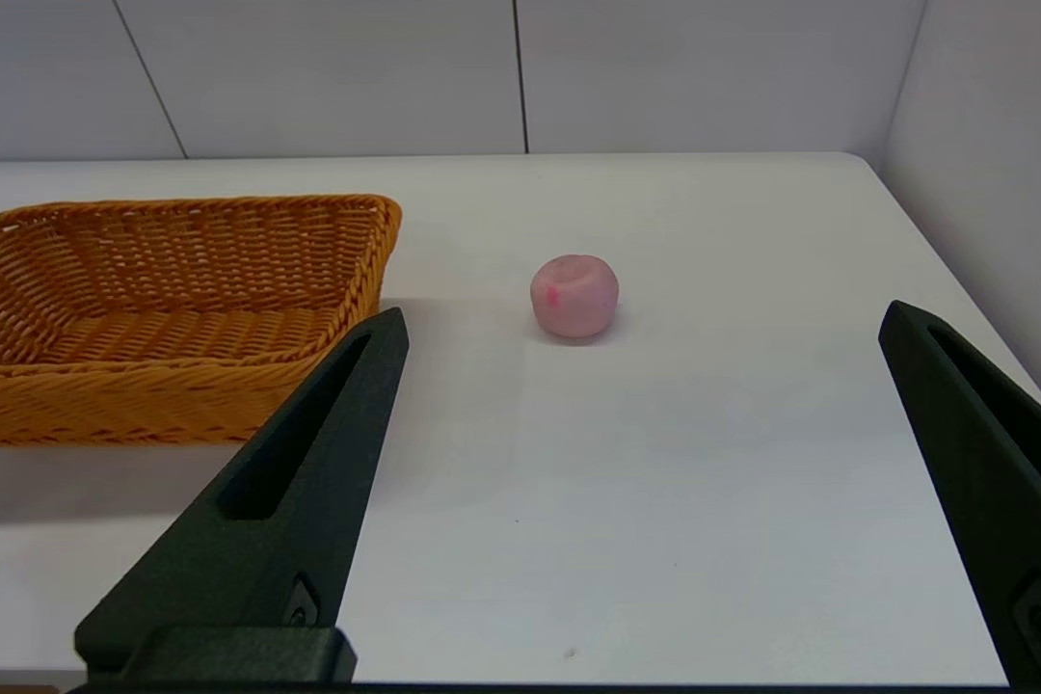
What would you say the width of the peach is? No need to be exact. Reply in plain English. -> 6cm or so.
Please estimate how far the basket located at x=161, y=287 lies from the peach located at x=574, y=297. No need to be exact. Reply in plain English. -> Around 31cm.
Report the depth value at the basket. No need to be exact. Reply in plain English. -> It's 45cm away.
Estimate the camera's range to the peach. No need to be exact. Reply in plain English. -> Roughly 40cm from the viewpoint.
